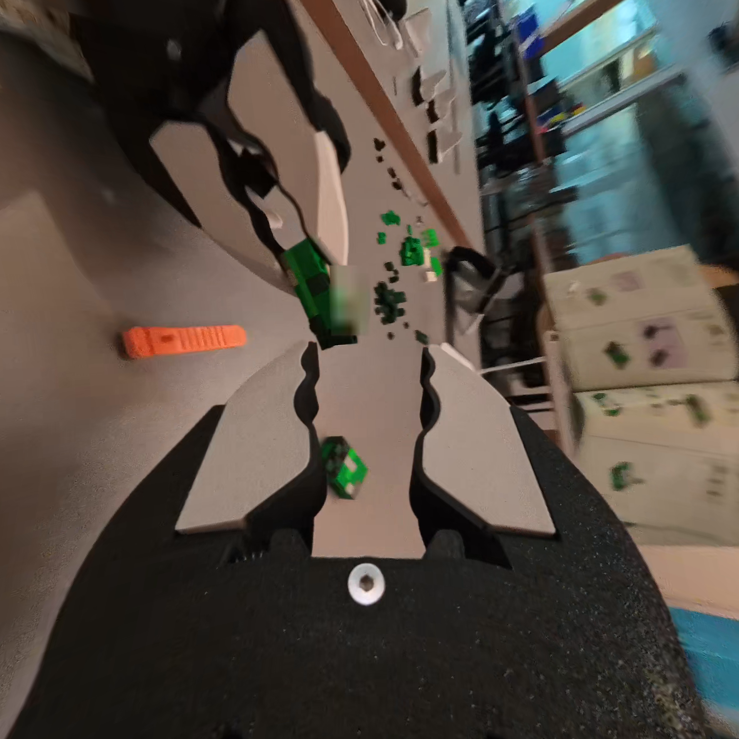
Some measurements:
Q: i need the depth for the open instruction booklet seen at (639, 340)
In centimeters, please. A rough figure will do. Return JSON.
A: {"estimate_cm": 40}
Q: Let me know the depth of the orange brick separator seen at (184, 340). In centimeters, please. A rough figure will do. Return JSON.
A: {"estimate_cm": 19}
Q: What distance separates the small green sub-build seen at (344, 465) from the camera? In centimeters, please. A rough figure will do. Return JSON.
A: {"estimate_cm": 27}
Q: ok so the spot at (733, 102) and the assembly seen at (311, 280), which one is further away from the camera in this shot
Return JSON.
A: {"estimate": "spot at (733, 102)"}
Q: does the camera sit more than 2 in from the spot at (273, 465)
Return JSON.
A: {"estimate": true}
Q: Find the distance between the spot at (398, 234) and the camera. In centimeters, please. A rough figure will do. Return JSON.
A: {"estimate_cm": 47}
